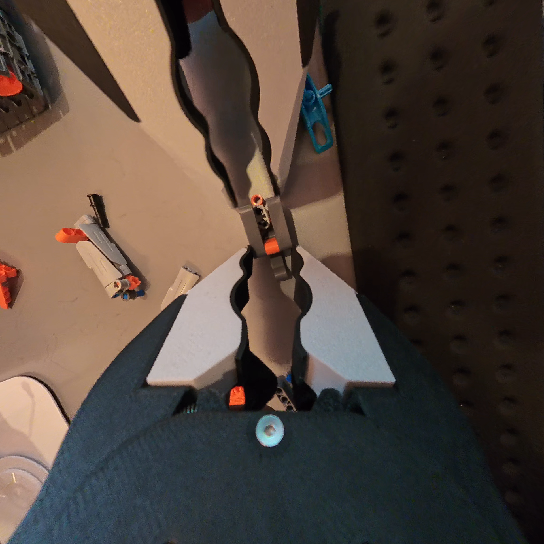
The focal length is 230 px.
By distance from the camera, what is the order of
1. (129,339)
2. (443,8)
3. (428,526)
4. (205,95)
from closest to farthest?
(428,526), (443,8), (205,95), (129,339)

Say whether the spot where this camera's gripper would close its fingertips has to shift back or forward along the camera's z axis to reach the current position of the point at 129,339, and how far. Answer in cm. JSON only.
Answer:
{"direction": "forward", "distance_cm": 3.9}

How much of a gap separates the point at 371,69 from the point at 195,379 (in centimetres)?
16.2

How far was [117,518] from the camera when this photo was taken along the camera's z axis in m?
0.038

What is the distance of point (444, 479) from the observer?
0.043m

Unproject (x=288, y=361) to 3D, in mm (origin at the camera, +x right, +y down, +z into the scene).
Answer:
(13, 69, 175)

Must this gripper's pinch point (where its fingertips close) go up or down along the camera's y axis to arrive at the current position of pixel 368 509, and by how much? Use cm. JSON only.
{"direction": "down", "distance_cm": 5.6}

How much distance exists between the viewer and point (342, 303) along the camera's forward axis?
3.50 inches

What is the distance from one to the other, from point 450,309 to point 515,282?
0.115 feet

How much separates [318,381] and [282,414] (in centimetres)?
2.1

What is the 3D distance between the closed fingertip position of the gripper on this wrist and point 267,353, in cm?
8.3

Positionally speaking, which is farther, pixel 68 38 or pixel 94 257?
pixel 94 257

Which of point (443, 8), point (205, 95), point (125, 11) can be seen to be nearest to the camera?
point (125, 11)

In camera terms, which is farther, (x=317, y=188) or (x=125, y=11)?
(x=317, y=188)

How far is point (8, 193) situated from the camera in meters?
0.182

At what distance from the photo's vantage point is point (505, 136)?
0.115m

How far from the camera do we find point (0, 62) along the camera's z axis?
0.130 meters

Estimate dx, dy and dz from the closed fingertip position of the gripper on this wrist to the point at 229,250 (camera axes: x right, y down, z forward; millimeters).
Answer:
(-31, 0, 15)

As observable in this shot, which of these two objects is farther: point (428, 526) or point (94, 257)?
point (94, 257)

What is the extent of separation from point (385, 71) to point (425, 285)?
0.381 feet

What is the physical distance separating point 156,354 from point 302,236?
11.6 centimetres

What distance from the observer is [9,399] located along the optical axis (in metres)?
0.216

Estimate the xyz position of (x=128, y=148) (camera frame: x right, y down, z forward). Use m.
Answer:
(-0.102, -0.088, 0.163)

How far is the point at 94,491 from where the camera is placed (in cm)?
4.1

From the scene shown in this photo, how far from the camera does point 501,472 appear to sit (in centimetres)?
14.5

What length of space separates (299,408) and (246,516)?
159 millimetres

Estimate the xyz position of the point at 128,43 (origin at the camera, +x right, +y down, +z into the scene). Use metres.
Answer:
(-0.048, -0.076, 0.076)
